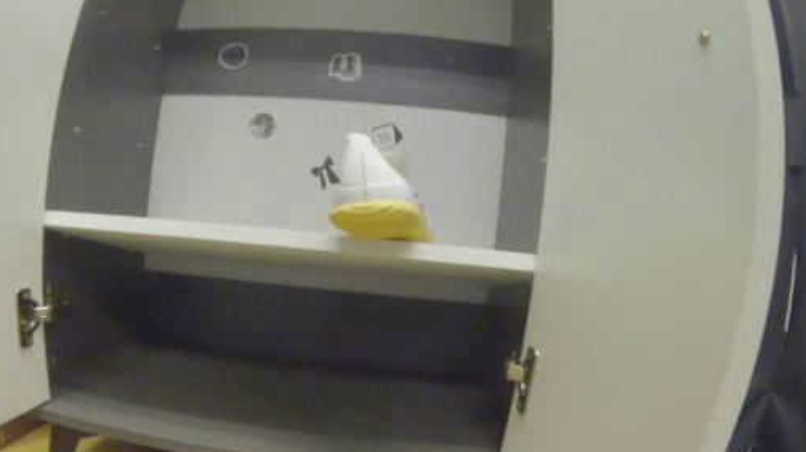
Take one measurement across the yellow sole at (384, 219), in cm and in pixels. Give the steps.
Actual size ≈ 7.1 cm
Opposite edges: (329, 215), (423, 222)
Size in pixels = √((423 - 329)² + (222 - 215)²) = 94 px
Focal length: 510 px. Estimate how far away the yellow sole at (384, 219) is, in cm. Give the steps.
Depth = focal length · actual size / size in pixels = 510 · 7.1 / 94 = 38.5 cm
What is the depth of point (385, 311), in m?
0.65
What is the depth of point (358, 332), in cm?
65.7
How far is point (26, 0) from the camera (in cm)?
30.5
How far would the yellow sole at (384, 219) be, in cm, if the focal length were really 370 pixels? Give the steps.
Depth = focal length · actual size / size in pixels = 370 · 7.1 / 94 = 27.9 cm
